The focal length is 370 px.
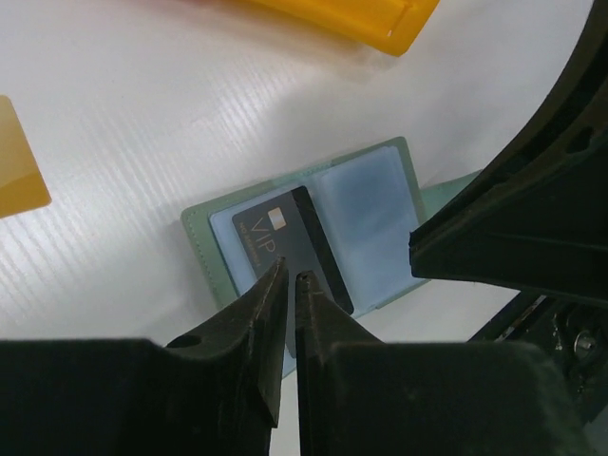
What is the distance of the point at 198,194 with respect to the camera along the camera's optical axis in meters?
0.206

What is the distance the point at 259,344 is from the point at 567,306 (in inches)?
13.68

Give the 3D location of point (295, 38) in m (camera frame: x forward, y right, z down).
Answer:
(0.227, -0.007, -0.119)

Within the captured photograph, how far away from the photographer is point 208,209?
0.197 meters

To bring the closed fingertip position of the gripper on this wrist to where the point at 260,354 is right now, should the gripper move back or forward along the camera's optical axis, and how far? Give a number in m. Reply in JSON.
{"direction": "back", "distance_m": 0.058}

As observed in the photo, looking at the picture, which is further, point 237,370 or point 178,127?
point 178,127

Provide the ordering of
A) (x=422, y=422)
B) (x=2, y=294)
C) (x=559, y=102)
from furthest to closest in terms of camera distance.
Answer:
(x=2, y=294), (x=559, y=102), (x=422, y=422)

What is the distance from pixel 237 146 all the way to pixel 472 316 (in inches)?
8.56

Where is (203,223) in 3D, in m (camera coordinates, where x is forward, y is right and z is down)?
(0.197, -0.054, -0.005)

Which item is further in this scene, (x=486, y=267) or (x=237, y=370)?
(x=486, y=267)

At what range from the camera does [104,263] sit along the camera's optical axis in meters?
0.189

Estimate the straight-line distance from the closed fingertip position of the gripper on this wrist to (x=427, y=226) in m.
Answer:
0.071

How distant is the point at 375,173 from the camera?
0.790 feet

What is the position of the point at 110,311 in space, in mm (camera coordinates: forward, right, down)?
(191, -101, 41)

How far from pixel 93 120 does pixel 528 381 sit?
211 mm

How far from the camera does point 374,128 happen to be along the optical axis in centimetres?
25.0

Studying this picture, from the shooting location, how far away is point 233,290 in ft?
0.664

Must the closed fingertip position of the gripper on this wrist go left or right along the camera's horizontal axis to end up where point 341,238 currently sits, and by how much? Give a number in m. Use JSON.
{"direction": "right", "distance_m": 0.028}

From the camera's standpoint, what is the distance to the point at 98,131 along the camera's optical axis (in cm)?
18.7

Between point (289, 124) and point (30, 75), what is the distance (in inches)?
5.18

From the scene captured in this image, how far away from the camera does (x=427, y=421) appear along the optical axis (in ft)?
0.096

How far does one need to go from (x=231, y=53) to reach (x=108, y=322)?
162 mm

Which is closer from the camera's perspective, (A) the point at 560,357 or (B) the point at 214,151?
(B) the point at 214,151

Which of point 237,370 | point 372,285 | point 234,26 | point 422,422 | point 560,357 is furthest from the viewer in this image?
point 560,357

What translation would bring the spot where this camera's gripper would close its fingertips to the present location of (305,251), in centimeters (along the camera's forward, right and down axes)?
(6.7, 0.6, -0.8)

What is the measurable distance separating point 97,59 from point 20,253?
103 millimetres

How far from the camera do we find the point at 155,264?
198 millimetres
